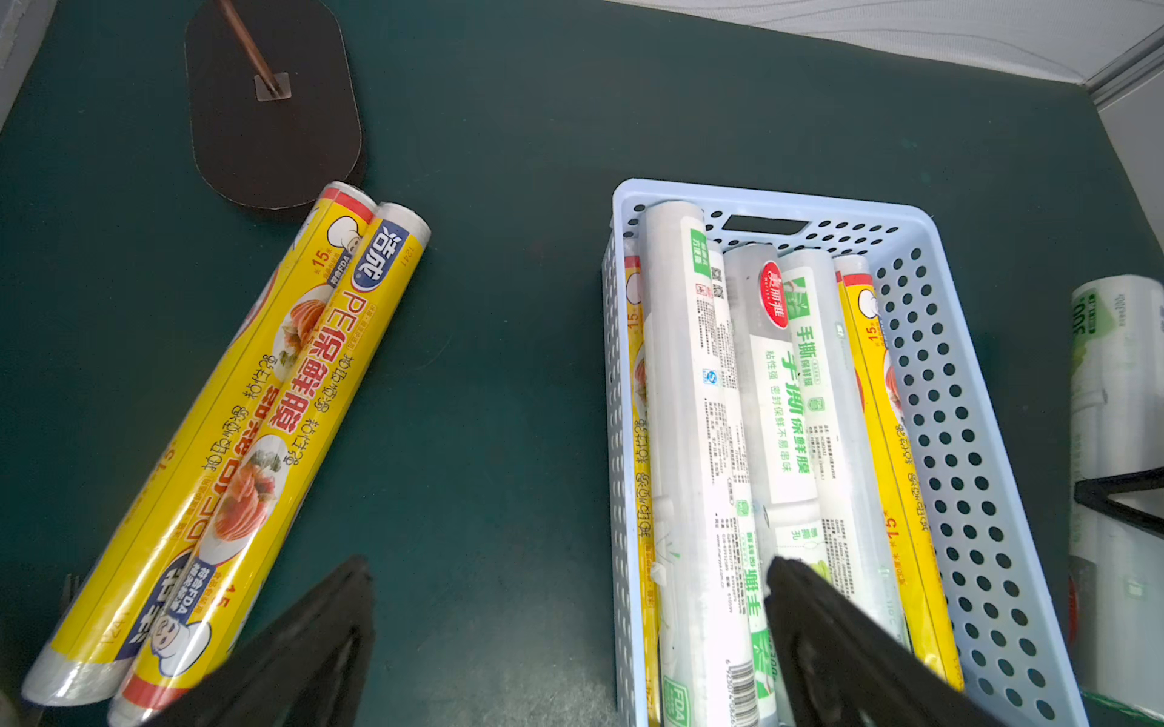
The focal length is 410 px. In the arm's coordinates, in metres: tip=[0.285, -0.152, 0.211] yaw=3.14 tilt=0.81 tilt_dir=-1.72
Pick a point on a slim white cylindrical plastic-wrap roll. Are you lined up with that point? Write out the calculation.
Slim white cylindrical plastic-wrap roll: at (705, 637)
Where the gripper would land, going straight down: (531, 528)
Error right in the image ~ 0.084 m
Error up in the image ~ -0.045 m
Image right, in the arm's axes = (cos(yaw), sin(yaw)) = (cos(3.14), sin(3.14)) = (-1.000, 0.002)
Image up, in the arm's axes = (-sin(yaw), cos(yaw)) = (-0.002, -1.000)
Move = error right * image right + error up * image up = 0.084 * (-1.000, 0.002) + (-0.045) * (-0.002, -1.000) = (-0.084, 0.045) m
Goal = tip + move = (0.285, -0.152) + (-0.084, 0.045) = (0.201, -0.107) m
Distance to move = sqrt((-0.084)**2 + 0.045**2) = 0.095 m
Lined up (within 0.02 m)? 0.095 >= 0.02, so no
